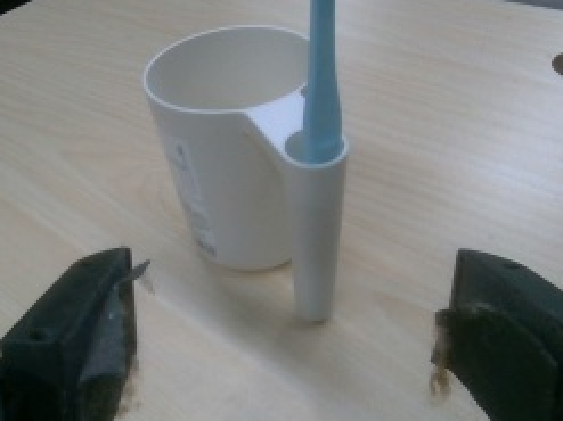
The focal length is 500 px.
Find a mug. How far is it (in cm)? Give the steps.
Position in the image: (224, 80)
Edge pixels: (217, 30), (311, 320)
Span in pixels = sqrt((311 - 217)**2 + (320 - 30)**2) = 305 px
Real span ~ 14.2 cm
Distance from the camera = focal length * real span / span in pixels = 500 * 14.2 / 305 = 23.3 cm
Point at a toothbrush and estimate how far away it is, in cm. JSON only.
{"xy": [322, 105], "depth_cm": 15.0}
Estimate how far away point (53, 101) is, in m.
0.392
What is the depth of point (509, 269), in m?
0.087
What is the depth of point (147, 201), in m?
0.301
